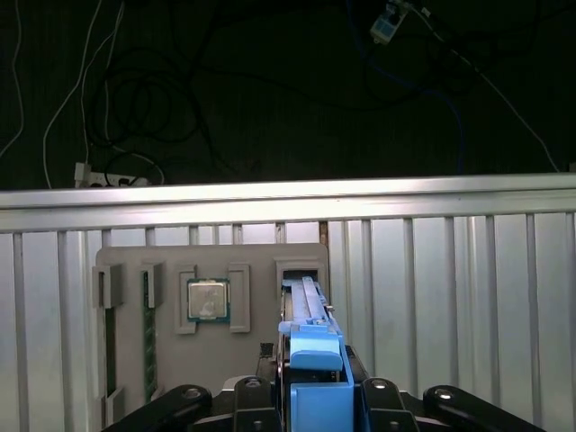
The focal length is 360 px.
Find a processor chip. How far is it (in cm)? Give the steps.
Position in the image: (207, 292)
Edges: (188, 300), (228, 300)
Span in pixels = 228 − 188 = 40 px
Physical span ≈ 3.4 cm
Distance = focal length × physical span ÷ span in pixels = 360 × 3.4 ÷ 40 = 30.6 cm
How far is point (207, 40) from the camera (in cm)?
115.4
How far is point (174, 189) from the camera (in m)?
0.325
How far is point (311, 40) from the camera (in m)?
1.162
